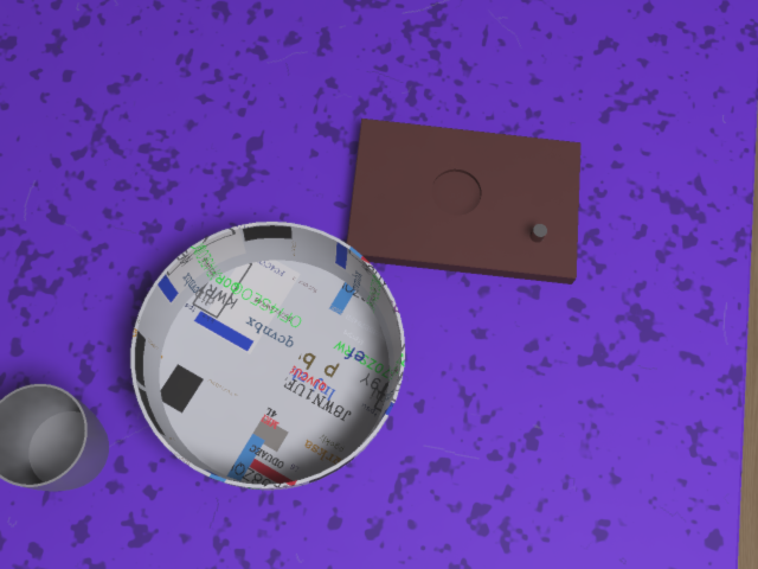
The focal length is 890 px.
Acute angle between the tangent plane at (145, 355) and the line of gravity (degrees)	4
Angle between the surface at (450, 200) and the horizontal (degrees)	0
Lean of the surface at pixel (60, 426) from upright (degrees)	90
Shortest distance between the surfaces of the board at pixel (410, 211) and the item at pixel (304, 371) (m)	0.009
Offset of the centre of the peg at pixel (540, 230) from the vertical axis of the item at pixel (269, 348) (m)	0.160
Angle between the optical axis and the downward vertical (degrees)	18
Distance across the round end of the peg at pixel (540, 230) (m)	0.008
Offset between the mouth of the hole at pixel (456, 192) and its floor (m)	0.003
